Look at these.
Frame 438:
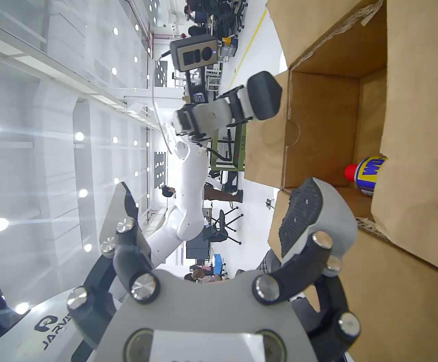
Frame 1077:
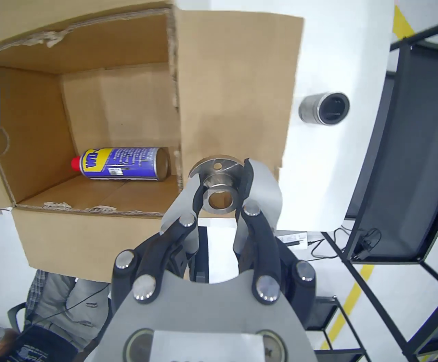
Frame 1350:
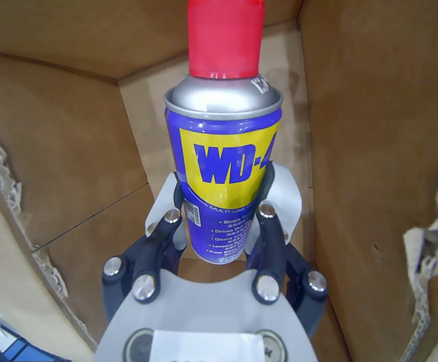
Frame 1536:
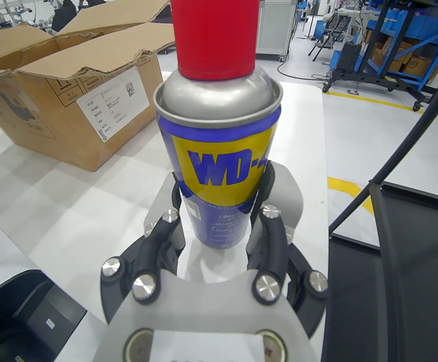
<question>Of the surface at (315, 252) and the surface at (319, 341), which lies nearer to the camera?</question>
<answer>the surface at (319, 341)</answer>
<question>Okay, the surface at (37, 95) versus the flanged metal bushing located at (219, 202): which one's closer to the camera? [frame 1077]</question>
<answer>the flanged metal bushing located at (219, 202)</answer>
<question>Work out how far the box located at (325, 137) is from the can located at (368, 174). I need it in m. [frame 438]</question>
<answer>roughly 0.12m</answer>
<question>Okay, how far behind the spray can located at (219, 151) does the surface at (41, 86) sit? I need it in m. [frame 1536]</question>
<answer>roughly 0.10m</answer>
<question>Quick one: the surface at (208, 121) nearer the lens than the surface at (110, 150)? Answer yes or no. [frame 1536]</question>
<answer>yes</answer>
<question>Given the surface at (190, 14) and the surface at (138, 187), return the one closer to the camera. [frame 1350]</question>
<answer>the surface at (190, 14)</answer>
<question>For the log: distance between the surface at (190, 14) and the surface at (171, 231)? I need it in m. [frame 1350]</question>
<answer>roughly 0.10m</answer>
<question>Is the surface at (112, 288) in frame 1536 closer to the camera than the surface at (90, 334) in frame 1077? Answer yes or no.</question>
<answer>yes</answer>
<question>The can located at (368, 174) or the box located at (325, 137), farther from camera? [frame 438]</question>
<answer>the box</answer>
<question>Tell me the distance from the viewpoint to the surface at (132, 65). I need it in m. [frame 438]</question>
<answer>roughly 5.39m</answer>
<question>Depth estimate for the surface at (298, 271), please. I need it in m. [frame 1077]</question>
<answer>roughly 0.07m</answer>
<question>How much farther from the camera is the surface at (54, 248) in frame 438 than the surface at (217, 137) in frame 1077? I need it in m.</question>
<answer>3.62m</answer>
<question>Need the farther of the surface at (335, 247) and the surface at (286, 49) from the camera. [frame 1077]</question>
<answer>the surface at (335, 247)</answer>
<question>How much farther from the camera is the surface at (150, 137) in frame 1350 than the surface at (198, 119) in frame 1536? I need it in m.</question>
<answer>0.16m</answer>
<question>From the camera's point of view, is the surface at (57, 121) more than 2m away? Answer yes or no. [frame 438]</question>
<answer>yes</answer>
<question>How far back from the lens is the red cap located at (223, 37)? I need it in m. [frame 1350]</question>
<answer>roughly 0.06m</answer>
